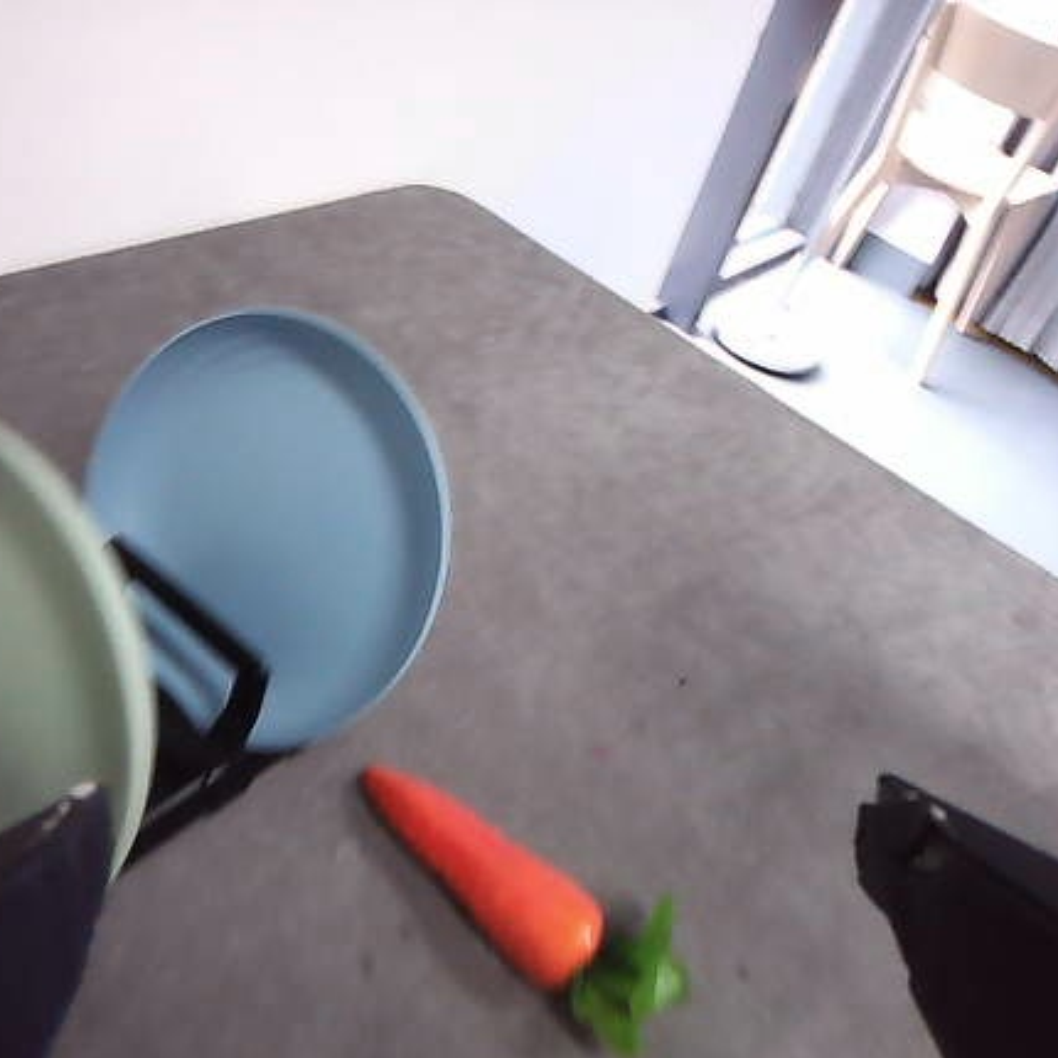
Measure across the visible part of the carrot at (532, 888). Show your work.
True size ≈ 18.0 cm
Edge pixels: (378, 766), (675, 1001)
Apparent size = √((675 - 378)² + (1001 - 766)²) = 379 px
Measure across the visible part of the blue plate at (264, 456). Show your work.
True size ≈ 19.9 cm
Edge pixels: (175, 337), (400, 672)
Apparent size = √((400 - 175)² + (672 - 337)²) = 404 px
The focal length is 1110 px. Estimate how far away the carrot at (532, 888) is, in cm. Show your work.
Distance from the camera = focal length · true size / apparent size = 1110 · 18.0 / 379 = 52.7 cm
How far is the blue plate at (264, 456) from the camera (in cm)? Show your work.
Distance from the camera = focal length · true size / apparent size = 1110 · 19.9 / 404 = 54.7 cm
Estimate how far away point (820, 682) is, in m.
0.726
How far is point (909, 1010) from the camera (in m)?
0.081
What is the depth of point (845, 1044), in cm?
8.5
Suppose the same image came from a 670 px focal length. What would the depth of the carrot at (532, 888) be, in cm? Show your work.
Distance from the camera = focal length · true size / apparent size = 670 · 18.0 / 379 = 31.8 cm
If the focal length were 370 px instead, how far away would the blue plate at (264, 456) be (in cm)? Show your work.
Distance from the camera = focal length · true size / apparent size = 370 · 19.9 / 404 = 18.2 cm
